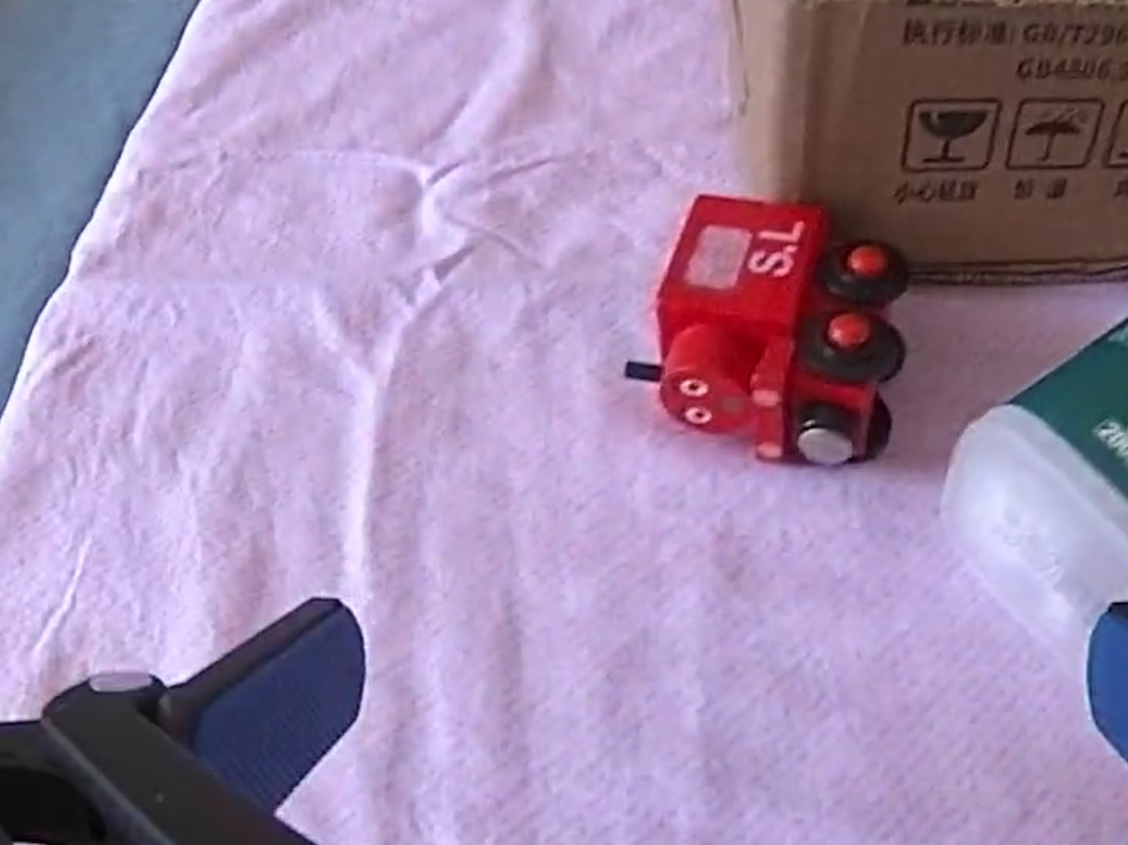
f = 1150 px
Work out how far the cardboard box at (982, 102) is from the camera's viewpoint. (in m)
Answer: 0.232 metres
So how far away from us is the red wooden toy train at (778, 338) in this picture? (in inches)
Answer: 8.8 inches
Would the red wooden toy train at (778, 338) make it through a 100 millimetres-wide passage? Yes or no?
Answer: Yes
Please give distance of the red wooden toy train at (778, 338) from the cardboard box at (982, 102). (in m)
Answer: 0.066 metres
